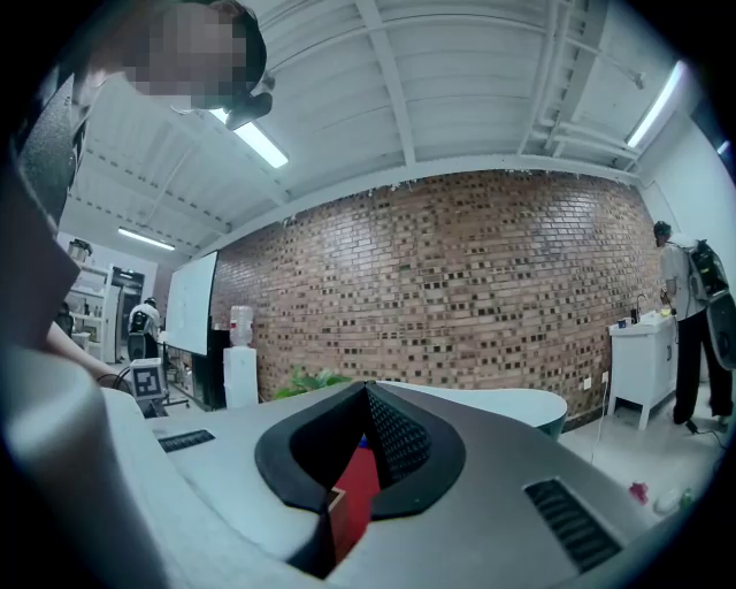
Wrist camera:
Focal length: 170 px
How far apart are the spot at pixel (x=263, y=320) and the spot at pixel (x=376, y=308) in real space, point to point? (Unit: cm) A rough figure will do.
146 cm
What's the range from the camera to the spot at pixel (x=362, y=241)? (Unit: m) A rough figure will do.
1.73 m
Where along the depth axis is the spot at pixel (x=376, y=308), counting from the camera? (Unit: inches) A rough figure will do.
61 in
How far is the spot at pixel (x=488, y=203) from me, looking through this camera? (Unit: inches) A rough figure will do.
55 in
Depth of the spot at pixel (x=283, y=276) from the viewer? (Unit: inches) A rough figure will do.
79 in
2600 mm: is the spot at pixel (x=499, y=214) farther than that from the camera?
no
